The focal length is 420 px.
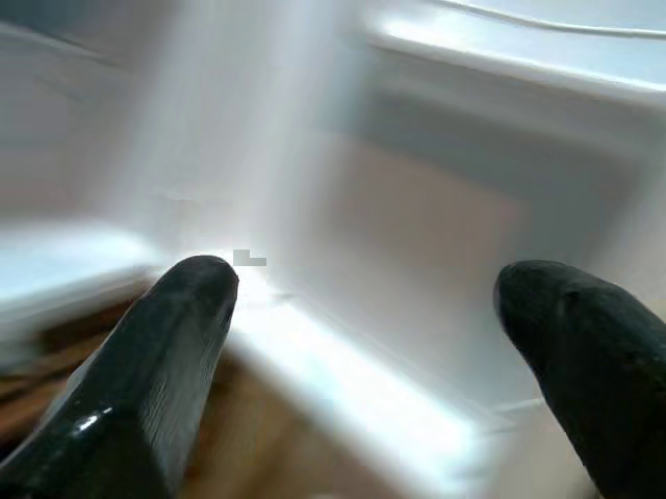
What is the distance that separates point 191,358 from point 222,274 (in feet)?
0.087

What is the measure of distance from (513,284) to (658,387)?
0.123 ft

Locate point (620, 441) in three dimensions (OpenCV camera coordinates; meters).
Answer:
(0.046, 0.031, 0.066)

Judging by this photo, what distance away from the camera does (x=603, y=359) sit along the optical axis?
0.222 ft

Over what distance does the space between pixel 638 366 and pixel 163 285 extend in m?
0.080

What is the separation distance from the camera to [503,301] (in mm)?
100

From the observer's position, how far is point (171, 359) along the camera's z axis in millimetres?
63

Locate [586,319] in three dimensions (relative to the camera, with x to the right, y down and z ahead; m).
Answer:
(0.044, 0.013, 0.072)

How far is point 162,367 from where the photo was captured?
0.201ft

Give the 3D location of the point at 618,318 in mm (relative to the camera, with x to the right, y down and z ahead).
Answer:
(47, 12, 67)

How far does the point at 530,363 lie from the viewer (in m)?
0.092

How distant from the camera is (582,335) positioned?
73 mm

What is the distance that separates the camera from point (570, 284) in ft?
0.255

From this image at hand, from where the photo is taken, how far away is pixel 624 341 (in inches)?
2.54

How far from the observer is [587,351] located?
0.072 m

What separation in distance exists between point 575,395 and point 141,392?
0.240 ft

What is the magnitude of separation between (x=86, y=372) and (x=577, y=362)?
80mm

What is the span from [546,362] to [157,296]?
0.251 feet
